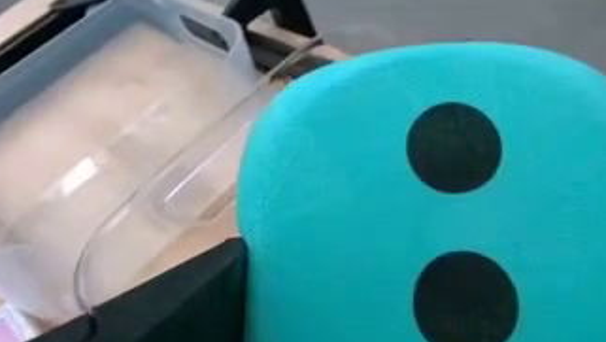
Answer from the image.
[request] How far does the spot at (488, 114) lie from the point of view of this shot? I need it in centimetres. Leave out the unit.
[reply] 10.6
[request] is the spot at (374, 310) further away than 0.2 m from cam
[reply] No
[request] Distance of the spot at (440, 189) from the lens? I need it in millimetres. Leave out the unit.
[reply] 104
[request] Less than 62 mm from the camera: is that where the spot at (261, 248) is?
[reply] No
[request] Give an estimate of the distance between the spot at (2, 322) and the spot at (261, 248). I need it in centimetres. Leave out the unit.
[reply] 31.6
